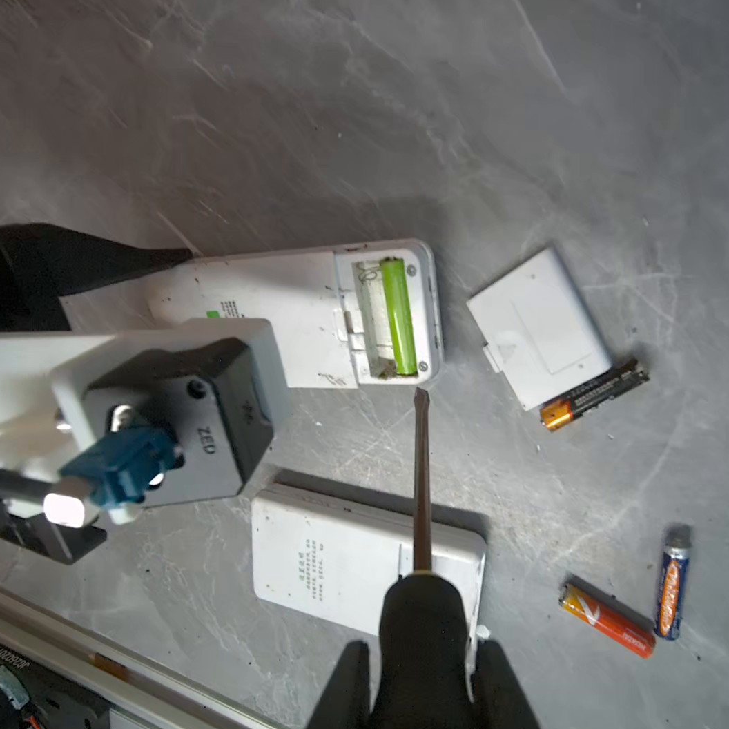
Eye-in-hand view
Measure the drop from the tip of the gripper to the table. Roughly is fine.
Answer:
about 12 cm
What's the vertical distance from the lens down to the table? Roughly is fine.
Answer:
about 20 cm
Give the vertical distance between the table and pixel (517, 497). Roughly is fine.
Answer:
about 0 cm
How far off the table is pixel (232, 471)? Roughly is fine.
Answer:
about 11 cm
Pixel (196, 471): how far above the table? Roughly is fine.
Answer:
about 12 cm
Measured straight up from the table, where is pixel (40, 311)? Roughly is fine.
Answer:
about 9 cm
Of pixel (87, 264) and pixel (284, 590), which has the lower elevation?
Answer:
pixel (284, 590)
